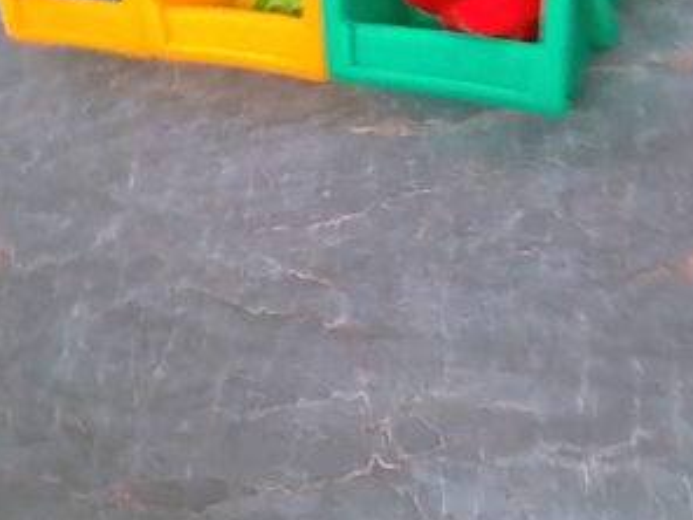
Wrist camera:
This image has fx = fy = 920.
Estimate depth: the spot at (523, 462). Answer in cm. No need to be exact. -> 35
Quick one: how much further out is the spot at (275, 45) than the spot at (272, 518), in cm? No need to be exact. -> 7
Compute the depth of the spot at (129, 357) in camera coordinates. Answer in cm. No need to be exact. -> 46
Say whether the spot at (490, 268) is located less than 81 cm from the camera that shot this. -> yes
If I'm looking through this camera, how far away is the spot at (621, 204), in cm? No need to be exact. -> 37
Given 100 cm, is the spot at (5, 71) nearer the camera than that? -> yes
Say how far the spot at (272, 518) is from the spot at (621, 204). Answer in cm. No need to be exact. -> 19
